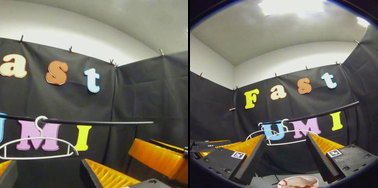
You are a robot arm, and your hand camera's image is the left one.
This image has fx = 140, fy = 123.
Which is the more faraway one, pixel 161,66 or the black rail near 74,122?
Pixel 161,66.
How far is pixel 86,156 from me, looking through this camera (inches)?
41.6in.
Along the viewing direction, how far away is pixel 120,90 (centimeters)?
131.1cm.
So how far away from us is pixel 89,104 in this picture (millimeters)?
1171mm.
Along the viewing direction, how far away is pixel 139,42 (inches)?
107.1in.
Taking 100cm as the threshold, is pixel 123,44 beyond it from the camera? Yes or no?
Yes.
